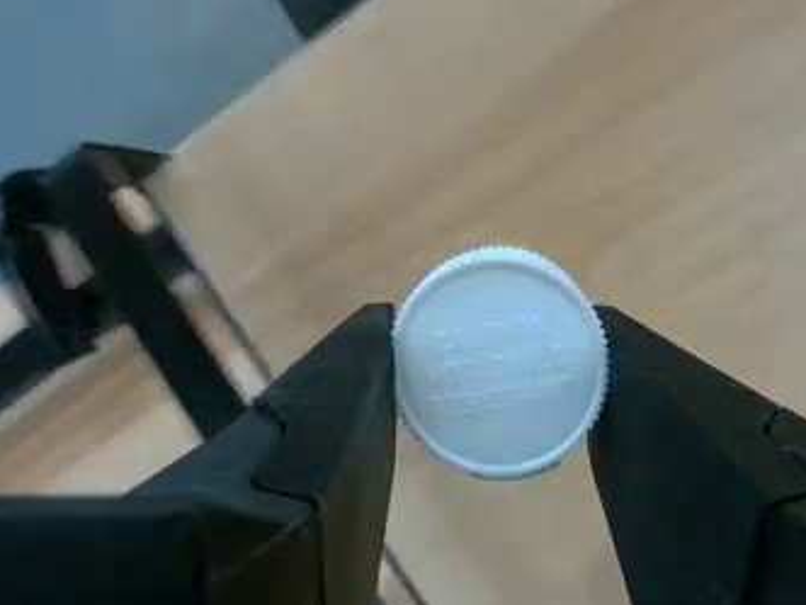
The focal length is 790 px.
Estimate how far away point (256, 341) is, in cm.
16.7
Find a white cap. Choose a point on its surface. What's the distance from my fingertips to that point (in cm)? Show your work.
Where the fingertips would meet: at (502, 345), depth ≈ 11.0 cm
White cap: at (498, 331), depth ≈ 9.8 cm
Forward = object depth - fingertip depth = 9.8 - 11.0 = -1.2 cm
Right of the fingertips ≈ -0.1 cm
Down from the fingertips ≈ -0.4 cm
Total distance = √(forward² + right² + down²) = √((-1.2)² + (-0.1)² + (-0.4)²) = 1.3 cm
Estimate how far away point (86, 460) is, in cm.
33.8
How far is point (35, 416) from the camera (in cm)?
34.1
